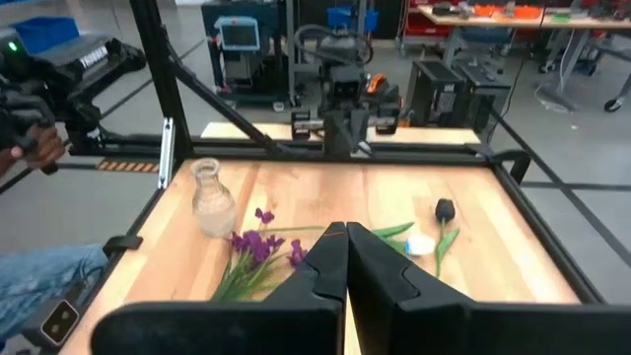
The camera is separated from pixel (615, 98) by 2.961 m.
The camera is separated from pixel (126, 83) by 3.352 m.
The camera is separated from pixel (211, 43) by 2.517 m.
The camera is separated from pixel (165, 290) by 0.477 m.
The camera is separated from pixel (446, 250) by 0.544 m.
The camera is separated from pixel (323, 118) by 0.522 m.
